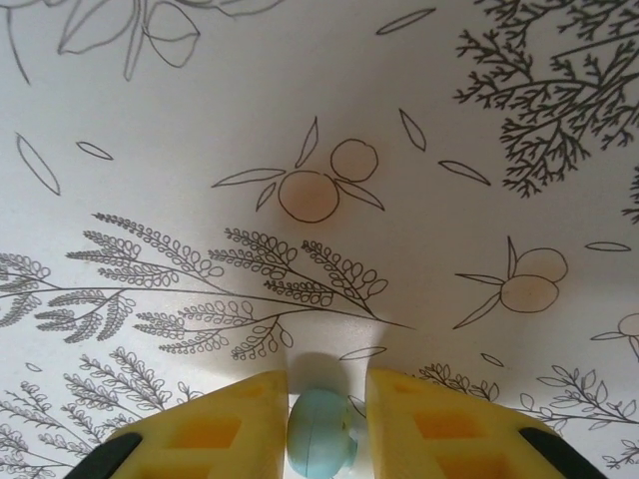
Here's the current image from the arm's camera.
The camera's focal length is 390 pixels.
Q1. Can you tell how far the blue earbud located at x=319, y=437 is from the camera?
(A) 12.4 cm (B) 8.7 cm
A1. (B) 8.7 cm

Q2. does the spot at x=352, y=148 exceed 10 cm in distance from the camera
(A) Yes (B) No
A2. (B) No

Q3. For this image, determine the depth of the spot at x=547, y=308.
(A) 4.9 cm (B) 12.6 cm (C) 7.8 cm
A3. (C) 7.8 cm

Q4. What's the camera depth reading for the spot at x=368, y=300?
(A) 4.1 cm (B) 8.3 cm
A4. (B) 8.3 cm

Q5. From the camera's point of view, is the spot at x=21, y=308 or the spot at x=618, y=257 farther away?
(A) the spot at x=21, y=308 (B) the spot at x=618, y=257
A5. (A) the spot at x=21, y=308

Q6. From this vantage point, how far off is the spot at x=624, y=205?
(A) 0.9 cm (B) 3.5 cm (C) 6.8 cm (D) 1.8 cm
A6. (C) 6.8 cm

Q7. Where along the depth axis is the spot at x=118, y=231, counting from the camera?
(A) 4.6 cm (B) 8.3 cm (C) 14.9 cm
A7. (B) 8.3 cm

